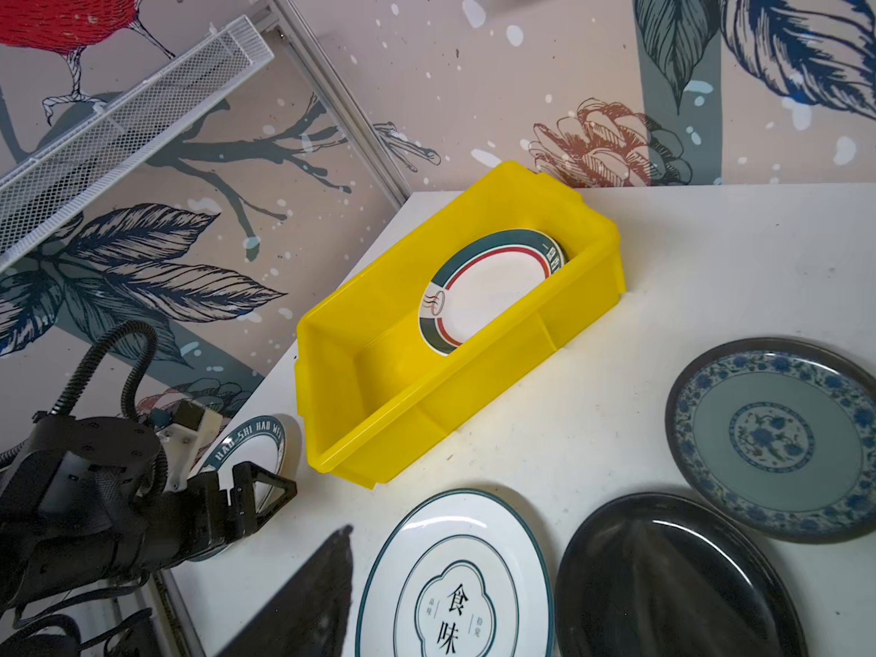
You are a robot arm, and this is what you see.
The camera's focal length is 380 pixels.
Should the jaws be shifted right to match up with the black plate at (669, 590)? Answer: yes
